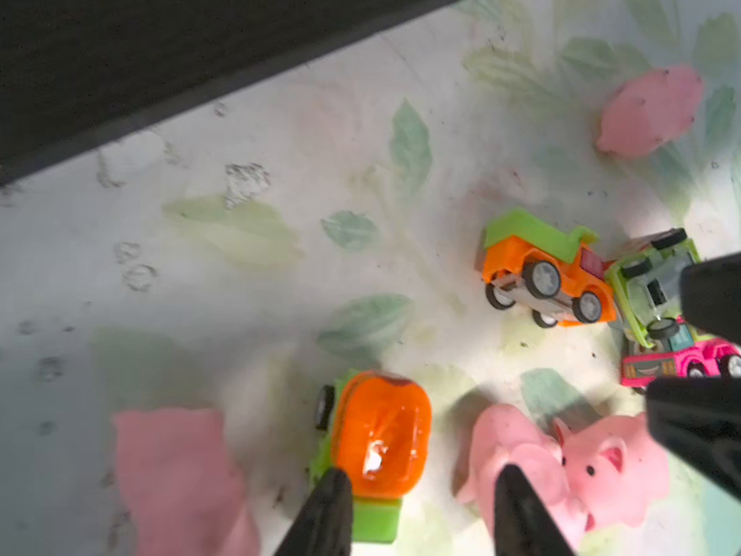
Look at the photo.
1. In the wrist-mounted camera's picture, how far above or below the tool's aim does the blurred pig appear? (in mm)
Down: 16 mm.
2. How far forward until the jaws are level with the blurred pig? (in mm)
6 mm.
3. lateral delta fingertips to the blurred pig
A. right: 58 mm B. left: 58 mm
B. left: 58 mm
